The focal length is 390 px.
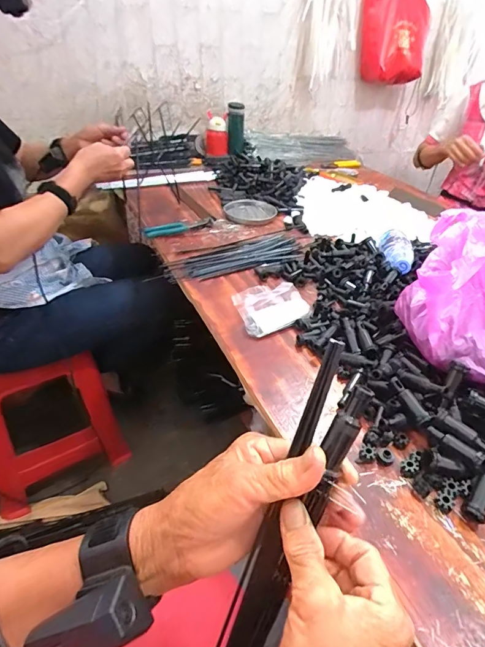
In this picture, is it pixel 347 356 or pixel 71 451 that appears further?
pixel 71 451

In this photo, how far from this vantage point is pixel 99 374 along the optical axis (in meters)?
1.189

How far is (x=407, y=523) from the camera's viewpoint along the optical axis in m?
0.396

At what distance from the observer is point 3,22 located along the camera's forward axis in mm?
970

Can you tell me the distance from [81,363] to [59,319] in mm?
140

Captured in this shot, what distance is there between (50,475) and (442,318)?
111.5 cm

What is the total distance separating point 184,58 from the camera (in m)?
1.311

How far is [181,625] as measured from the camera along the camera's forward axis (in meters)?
0.479

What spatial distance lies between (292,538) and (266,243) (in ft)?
2.293

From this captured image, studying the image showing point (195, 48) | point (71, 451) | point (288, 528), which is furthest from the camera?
point (195, 48)

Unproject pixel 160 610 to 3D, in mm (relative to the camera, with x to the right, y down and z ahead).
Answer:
(-93, 332, 480)

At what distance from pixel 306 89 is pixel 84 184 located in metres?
1.093

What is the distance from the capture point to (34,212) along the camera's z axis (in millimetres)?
717

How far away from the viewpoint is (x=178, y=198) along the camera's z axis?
3.617 feet

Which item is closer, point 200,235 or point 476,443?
point 476,443

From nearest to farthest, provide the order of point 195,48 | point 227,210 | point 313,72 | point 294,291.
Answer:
point 294,291 < point 227,210 < point 195,48 < point 313,72

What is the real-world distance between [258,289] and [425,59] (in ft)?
5.168

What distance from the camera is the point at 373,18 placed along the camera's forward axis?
1356 millimetres

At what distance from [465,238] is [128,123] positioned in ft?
2.884

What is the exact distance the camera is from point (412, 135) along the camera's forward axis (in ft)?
5.849

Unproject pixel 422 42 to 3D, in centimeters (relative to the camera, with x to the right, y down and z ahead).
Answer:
(70.6, -110.4, 144.8)

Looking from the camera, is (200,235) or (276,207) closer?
(200,235)

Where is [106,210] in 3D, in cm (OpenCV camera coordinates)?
(-46.0, -39.0, 136.4)
